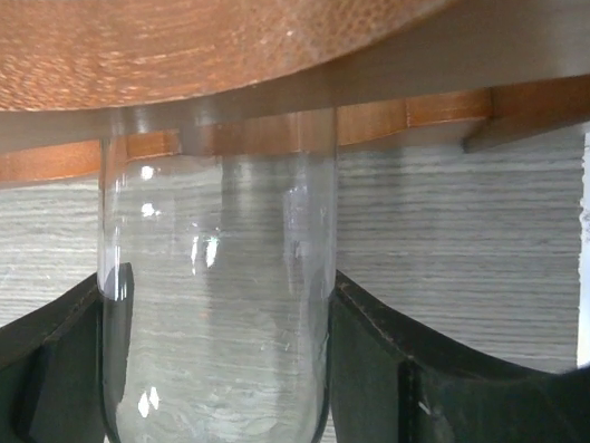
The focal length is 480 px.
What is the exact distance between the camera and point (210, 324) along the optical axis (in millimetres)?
110

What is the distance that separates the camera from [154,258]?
0.360 feet

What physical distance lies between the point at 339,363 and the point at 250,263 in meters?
0.034

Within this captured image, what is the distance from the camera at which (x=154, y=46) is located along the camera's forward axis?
2.65 inches

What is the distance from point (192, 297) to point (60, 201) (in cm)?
12.8

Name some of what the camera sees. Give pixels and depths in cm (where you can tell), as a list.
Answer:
- clear glass wine bottle (219, 369)
- reddish-brown wine rack (96, 46): 6.6 cm

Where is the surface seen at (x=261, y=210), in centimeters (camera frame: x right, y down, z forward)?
(-0.8, -0.3, 11.1)

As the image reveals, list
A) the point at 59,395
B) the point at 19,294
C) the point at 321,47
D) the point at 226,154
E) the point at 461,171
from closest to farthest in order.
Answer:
the point at 321,47
the point at 59,395
the point at 226,154
the point at 461,171
the point at 19,294

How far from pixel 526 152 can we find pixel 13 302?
0.733 ft

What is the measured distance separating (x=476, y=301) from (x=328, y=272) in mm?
84

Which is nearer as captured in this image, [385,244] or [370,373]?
[370,373]

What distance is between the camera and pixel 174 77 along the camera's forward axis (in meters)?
0.068

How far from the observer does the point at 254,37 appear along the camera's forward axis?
6.7 cm

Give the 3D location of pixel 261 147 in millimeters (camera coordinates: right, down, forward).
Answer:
(-8, -17, 109)

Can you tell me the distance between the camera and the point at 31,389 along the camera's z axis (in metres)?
0.074

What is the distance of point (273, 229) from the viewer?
113mm

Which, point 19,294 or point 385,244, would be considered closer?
point 385,244

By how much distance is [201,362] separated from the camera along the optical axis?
10.9 cm
